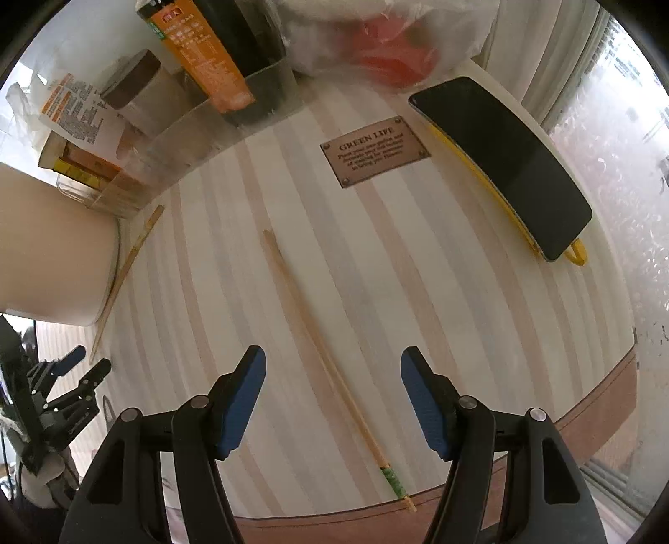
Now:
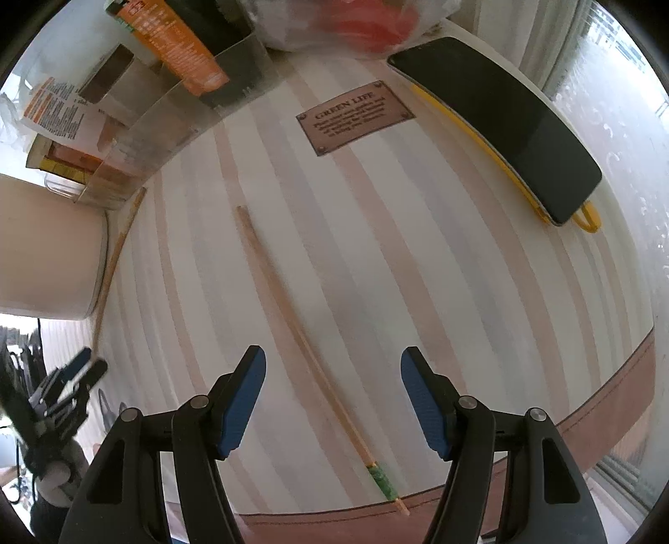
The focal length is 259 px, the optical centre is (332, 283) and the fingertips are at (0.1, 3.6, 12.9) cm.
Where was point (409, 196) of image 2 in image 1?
[423, 232]
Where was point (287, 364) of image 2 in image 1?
[311, 378]
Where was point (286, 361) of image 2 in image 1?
[310, 375]
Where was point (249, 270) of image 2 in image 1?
[276, 291]
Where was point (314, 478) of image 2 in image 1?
[330, 481]
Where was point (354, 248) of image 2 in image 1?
[375, 277]
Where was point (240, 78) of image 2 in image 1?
[264, 99]
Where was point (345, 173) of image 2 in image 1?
[366, 207]
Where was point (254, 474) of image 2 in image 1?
[270, 478]
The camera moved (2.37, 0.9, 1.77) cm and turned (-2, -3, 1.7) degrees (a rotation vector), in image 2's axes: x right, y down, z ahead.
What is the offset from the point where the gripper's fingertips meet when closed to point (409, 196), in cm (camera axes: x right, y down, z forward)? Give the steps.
Same point in image 1: (423, 232)
Lens distortion: small
Corrected for the turn = (423, 232) rotated by (2, 3, -1.7) degrees = (438, 218)
Shift in x = 438 - 409 = 29 px
Pixels from centre = 438 - 332 = 106 px
Depth = (focal length * move right - pixels from centre * move ahead) / shift = (259 * 2.37 - 106 * 1.77) / 29 = (613.83 - 187.62) / 29 = 426.21 / 29 = 14.7 cm
Right of the camera ≈ 4.7 cm
Down from the camera ≈ -5.3 cm
From the fingertips = (right, down, depth) - fingertips = (4.7, -5.3, 14.7) - (0.1, 3.6, 12.9) = (4.6, -8.9, 1.8) cm
Would the fingertips close on that exact spot? no
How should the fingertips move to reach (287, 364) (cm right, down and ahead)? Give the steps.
Same point in image 1: (311, 378)
Lens distortion: small
Corrected for the turn = (311, 378) rotated by (2, 3, -1.7) degrees = (327, 368)
Shift in x = 327 - 287 = 40 px
Pixels from centre = 327 - 332 = -5 px
Depth = (focal length * move right - pixels from centre * move ahead) / shift = (259 * 2.37 - (-5) * 1.77) / 40 = (613.83 - (-8.85)) / 40 = 622.68 / 40 = 15.6 cm
Right of the camera ≈ -2.8 cm
Down from the camera ≈ 5.1 cm
From the fingertips = (right, down, depth) - fingertips = (-2.8, 5.1, 15.6) - (0.1, 3.6, 12.9) = (-2.9, 1.5, 2.7) cm
Would the fingertips close on that exact spot? no
